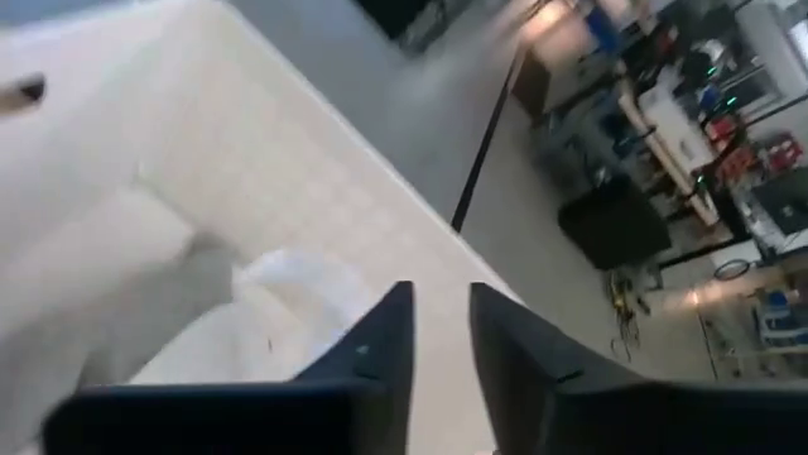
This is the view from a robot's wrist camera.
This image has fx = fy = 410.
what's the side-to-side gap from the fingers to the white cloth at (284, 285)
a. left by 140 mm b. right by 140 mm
a
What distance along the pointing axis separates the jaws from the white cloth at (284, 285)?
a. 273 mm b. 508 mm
a
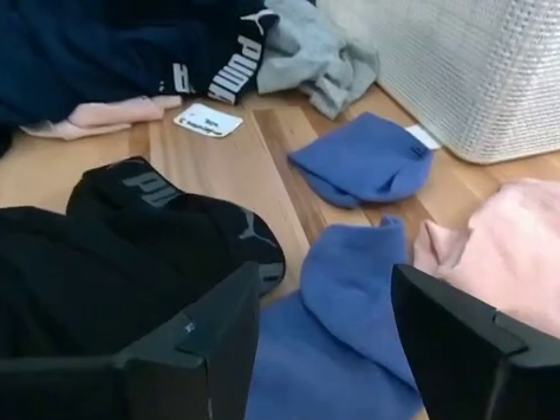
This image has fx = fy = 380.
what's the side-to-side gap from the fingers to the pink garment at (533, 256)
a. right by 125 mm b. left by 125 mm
a
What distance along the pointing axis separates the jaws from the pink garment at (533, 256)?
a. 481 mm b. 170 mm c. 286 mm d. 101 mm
d
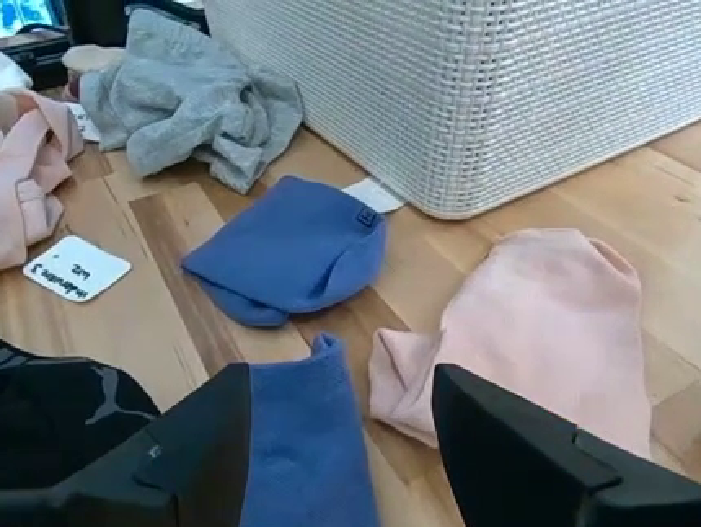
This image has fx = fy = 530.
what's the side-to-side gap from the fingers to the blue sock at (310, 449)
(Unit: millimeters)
left by 8 mm
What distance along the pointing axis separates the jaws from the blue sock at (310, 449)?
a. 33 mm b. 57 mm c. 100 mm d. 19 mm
b
